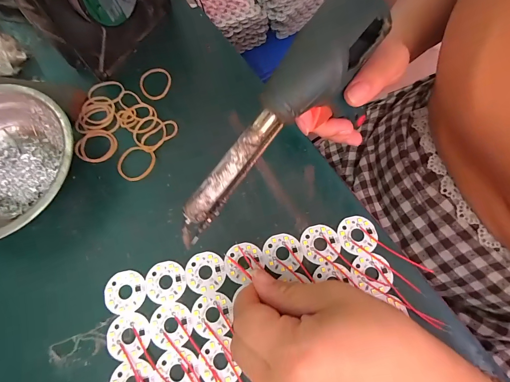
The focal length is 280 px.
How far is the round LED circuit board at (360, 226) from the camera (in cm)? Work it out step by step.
Edges: (338, 235), (377, 235)
Physical size ≈ 3.2 cm
Size in pixels = 377 − 338 = 39 px
Depth = focal length × physical size ÷ size in pixels = 280 × 3.2 ÷ 39 = 23.0 cm
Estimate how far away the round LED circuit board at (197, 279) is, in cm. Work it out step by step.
Edges: (205, 251), (205, 294)
Physical size ≈ 3.3 cm
Size in pixels = 294 − 251 = 43 px
Depth = focal length × physical size ÷ size in pixels = 280 × 3.3 ÷ 43 = 21.5 cm
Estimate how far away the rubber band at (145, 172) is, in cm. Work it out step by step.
Edges: (117, 163), (155, 163)
Physical size ≈ 3.3 cm
Size in pixels = 155 − 117 = 38 px
Depth = focal length × physical size ÷ size in pixels = 280 × 3.3 ÷ 38 = 24.3 cm
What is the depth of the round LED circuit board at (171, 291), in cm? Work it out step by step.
Edges: (165, 261), (165, 304)
Physical size ≈ 3.3 cm
Size in pixels = 304 − 261 = 43 px
Depth = focal length × physical size ÷ size in pixels = 280 × 3.3 ÷ 43 = 21.5 cm
